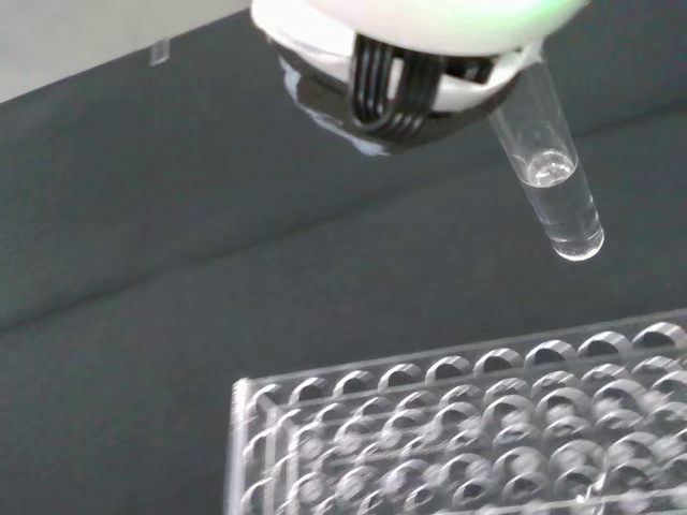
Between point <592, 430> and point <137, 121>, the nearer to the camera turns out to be point <592, 430>.
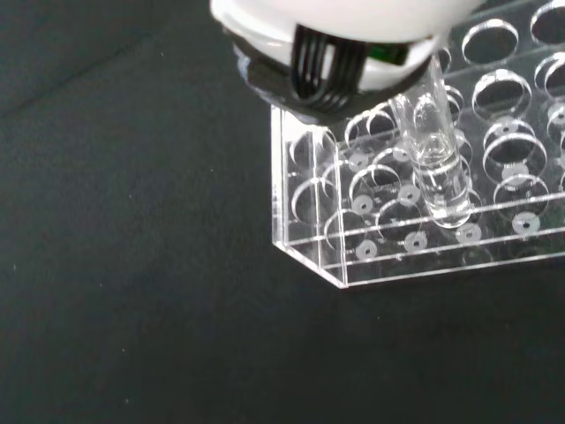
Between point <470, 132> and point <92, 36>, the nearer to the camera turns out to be point <470, 132>.
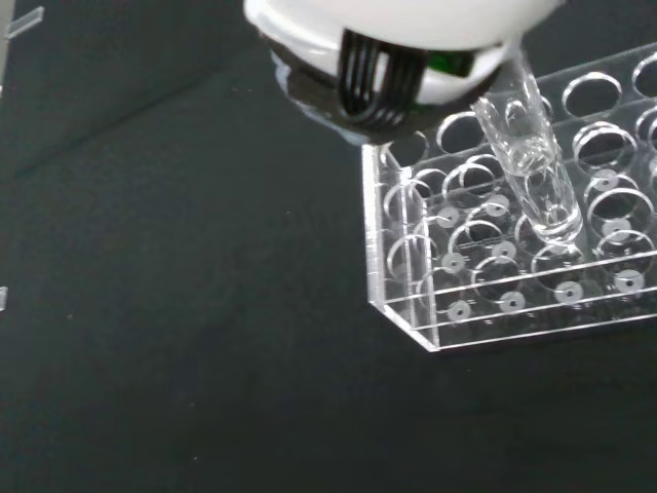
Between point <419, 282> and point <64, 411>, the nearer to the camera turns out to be point <419, 282>.
